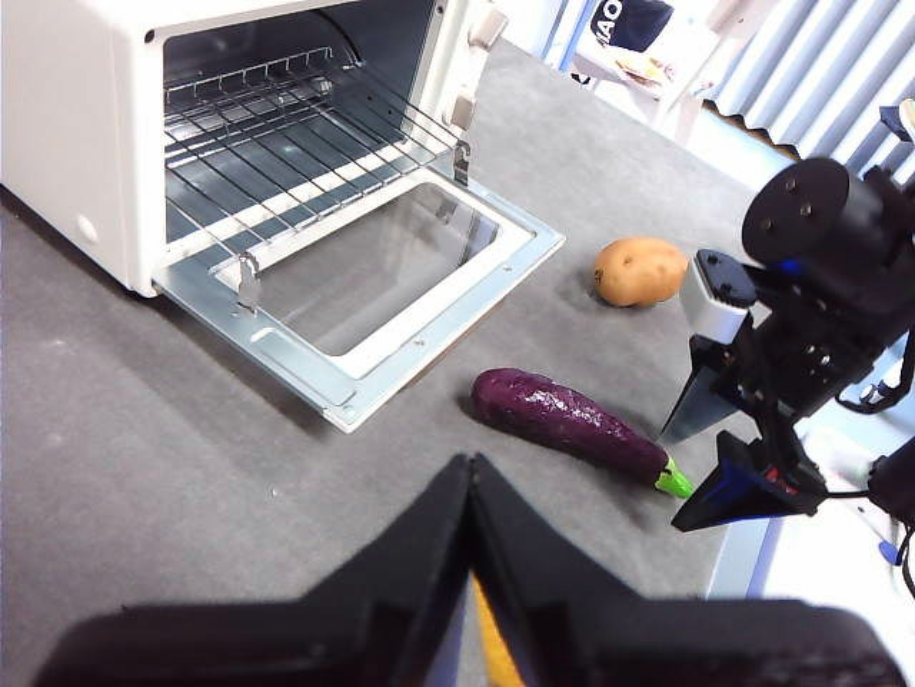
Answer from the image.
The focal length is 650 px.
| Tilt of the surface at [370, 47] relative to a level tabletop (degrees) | 90 |
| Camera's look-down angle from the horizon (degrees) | 44 |
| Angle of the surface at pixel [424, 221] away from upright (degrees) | 90 |
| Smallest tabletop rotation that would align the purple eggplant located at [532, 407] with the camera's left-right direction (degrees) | 15 |
